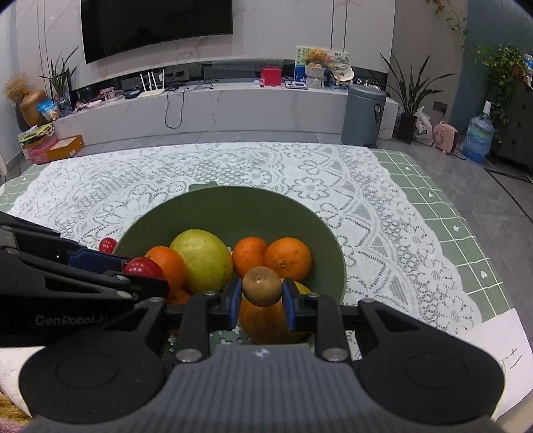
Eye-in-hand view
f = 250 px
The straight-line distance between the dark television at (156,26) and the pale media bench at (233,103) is 0.9 m.
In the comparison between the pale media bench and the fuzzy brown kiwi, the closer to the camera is the fuzzy brown kiwi.
